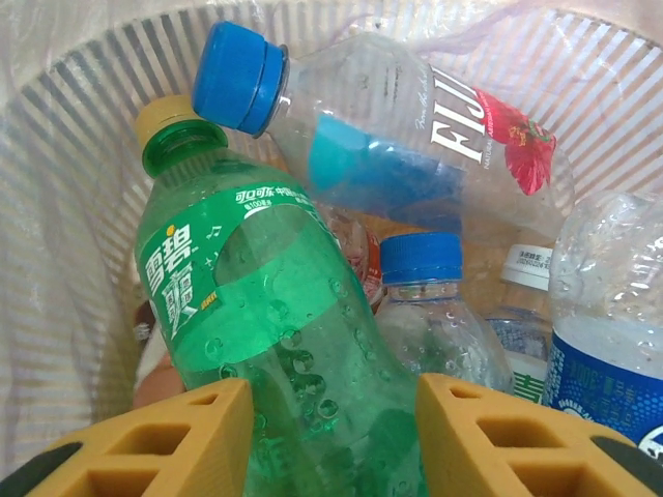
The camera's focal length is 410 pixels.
Copying the photo's arrangement of the yellow cap at column 166, row 114 and the blue cap at column 423, row 265 onto a shelf, which side would the blue cap at column 423, row 265 occupy, right or left? -> right
A pointer held at the blue cap at column 423, row 265 should indicate the yellow cap at column 166, row 114. Which way in the image does it aim horizontally, left or right? -> left
